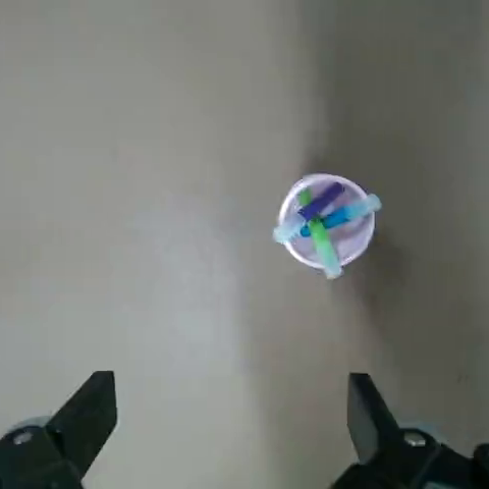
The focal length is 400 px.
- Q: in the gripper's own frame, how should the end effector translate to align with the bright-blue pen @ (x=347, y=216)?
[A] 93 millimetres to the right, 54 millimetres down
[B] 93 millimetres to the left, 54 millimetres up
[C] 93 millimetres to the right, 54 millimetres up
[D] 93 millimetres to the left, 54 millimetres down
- C
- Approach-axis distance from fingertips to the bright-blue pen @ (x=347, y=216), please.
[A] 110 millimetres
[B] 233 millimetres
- B
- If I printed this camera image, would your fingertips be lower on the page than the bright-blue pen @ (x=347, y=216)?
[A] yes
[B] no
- A
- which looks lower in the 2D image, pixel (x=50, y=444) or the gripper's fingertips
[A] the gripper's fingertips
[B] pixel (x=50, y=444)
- B
